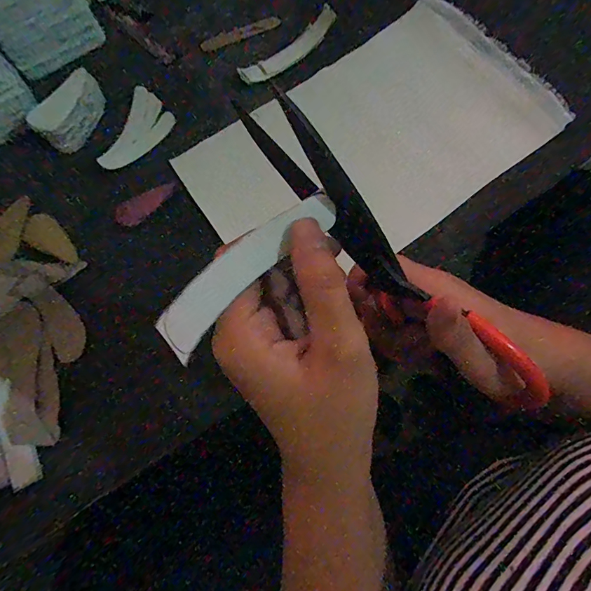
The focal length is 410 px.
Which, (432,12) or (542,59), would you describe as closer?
(542,59)

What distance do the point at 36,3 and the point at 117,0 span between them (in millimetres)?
90

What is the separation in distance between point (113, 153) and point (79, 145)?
0.04 meters

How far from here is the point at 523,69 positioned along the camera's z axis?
0.39 m

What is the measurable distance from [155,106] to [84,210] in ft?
0.40

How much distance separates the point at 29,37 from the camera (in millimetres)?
401

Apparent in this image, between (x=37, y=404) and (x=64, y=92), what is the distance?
271mm

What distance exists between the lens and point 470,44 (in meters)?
0.41

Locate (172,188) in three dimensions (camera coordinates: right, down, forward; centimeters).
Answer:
(-11.5, -10.1, 39.5)

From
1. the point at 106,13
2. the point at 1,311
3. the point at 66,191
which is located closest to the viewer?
the point at 1,311

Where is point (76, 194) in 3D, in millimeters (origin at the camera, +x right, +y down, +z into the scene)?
(-198, -92, 386)

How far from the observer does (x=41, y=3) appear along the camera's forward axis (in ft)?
1.29

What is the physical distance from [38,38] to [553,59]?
48.3 cm

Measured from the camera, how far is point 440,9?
41.5 cm

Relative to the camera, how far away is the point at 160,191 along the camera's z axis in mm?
392

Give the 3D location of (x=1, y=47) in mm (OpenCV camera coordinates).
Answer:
(-268, -227, 392)

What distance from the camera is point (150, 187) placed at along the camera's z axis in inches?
15.39

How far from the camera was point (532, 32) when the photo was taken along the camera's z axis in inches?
14.82

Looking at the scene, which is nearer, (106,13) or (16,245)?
(16,245)

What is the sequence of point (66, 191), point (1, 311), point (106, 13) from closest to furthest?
point (1, 311), point (66, 191), point (106, 13)

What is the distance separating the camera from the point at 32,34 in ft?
1.32
